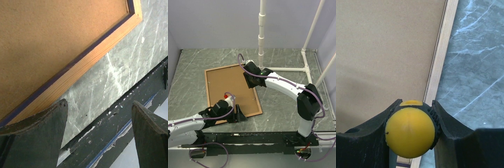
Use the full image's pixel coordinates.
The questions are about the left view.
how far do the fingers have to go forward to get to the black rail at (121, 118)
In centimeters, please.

4.4 centimeters

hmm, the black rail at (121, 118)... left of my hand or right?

right

